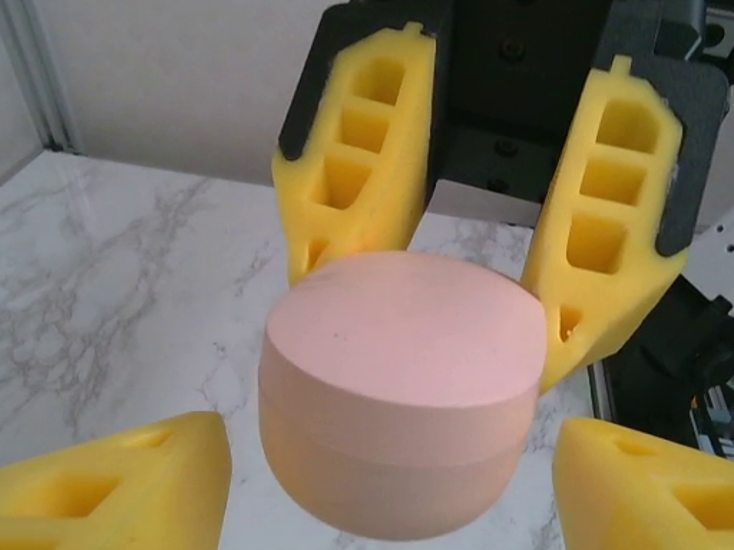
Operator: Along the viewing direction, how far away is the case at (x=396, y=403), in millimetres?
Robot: Approx. 62 millimetres.
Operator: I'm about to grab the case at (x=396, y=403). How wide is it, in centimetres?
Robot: Approx. 3.7 centimetres.
